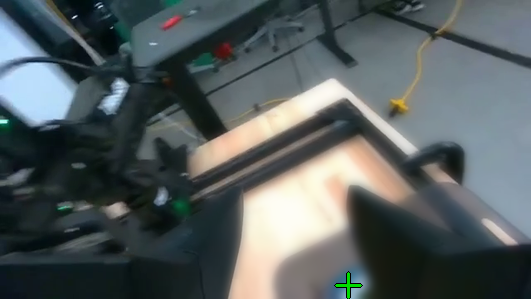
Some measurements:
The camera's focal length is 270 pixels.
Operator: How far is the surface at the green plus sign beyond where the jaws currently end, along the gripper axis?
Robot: That'd be 11 cm.
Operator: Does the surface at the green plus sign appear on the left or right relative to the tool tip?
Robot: Confirmed: right.
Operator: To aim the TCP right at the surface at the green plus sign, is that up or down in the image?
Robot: Down, in the camera frame.
